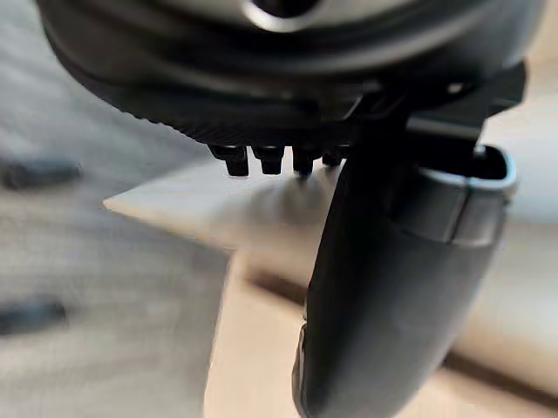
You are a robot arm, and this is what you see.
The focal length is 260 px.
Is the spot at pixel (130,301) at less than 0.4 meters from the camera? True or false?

False

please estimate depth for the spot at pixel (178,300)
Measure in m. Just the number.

0.698

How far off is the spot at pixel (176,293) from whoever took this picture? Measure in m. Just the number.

0.694

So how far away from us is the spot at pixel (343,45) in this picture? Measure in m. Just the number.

0.042

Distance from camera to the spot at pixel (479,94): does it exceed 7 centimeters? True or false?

False

